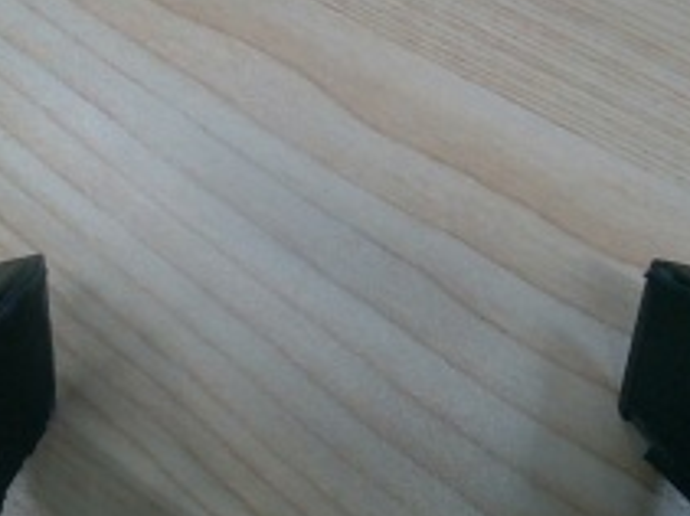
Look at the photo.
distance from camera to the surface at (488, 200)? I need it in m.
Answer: approx. 0.128 m
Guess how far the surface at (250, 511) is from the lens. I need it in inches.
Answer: approx. 4.0 in
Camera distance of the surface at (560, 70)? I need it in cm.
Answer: approx. 14.1 cm
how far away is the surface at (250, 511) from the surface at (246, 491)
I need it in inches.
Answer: approx. 0.1 in
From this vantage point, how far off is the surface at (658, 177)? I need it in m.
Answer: approx. 0.132 m
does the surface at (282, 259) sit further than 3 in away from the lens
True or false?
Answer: true
